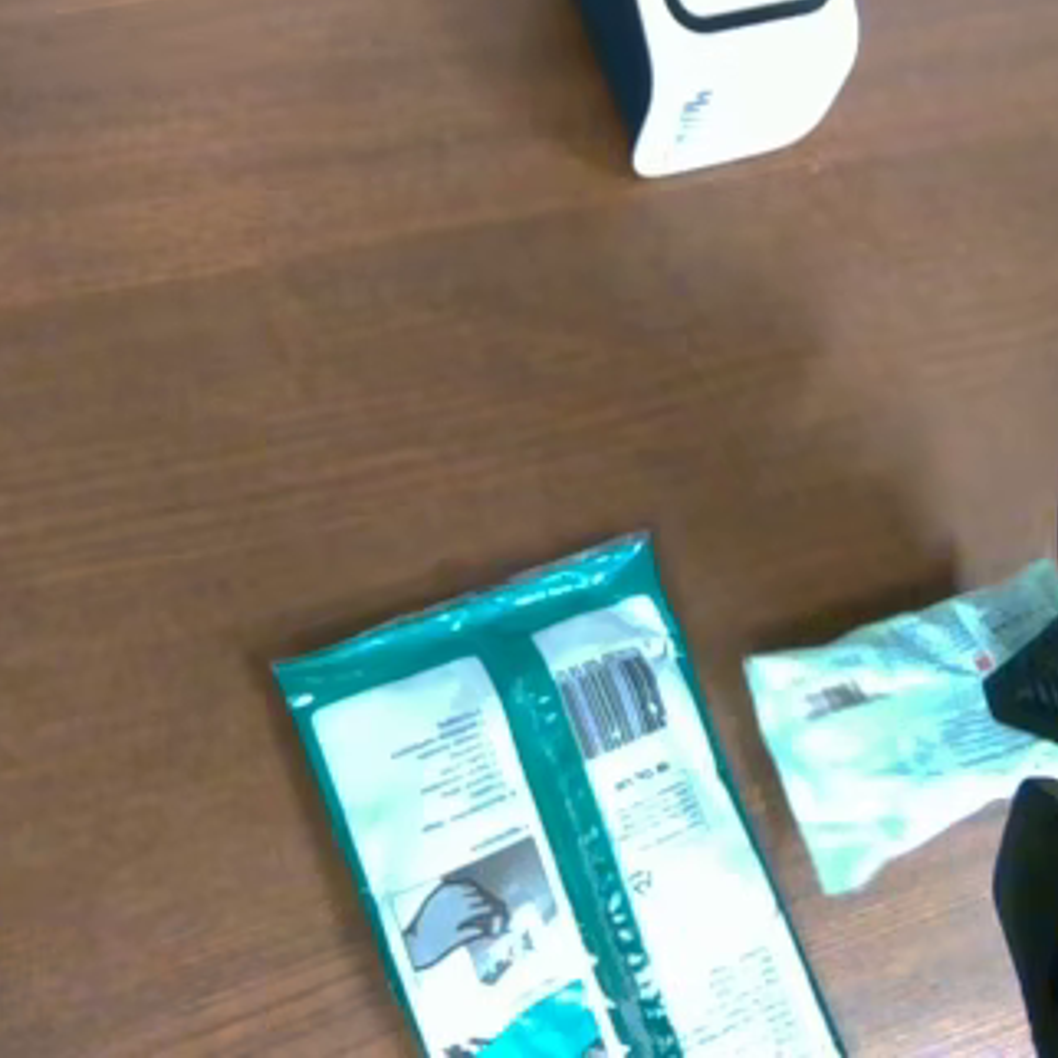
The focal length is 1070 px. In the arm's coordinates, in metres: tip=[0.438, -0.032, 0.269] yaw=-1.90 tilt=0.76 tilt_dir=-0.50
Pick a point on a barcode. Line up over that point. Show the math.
Barcode: at (612, 685)
Where the gripper would land: (343, 802)
Gap right in the picture ~ 0.090 m
Gap up in the picture ~ 0.039 m
Picture right, in the arm's axes = (cos(yaw), sin(yaw)) = (cos(-1.90), sin(-1.90)) = (-0.323, -0.946)
Picture up, in the arm's axes = (-sin(yaw), cos(yaw)) = (0.946, -0.323)
Move = gap right * picture right + gap up * picture up = 0.090 * (-0.323, -0.946) + 0.039 * (0.946, -0.323) = (0.008, -0.098) m
Goal = tip + move = (0.438, -0.032) + (0.008, -0.098) = (0.446, -0.130) m
Length of the move = sqrt(0.008**2 + (-0.098)**2) = 0.098 m
Lined up before moving (within 0.02 m)? 0.098 >= 0.02, so no
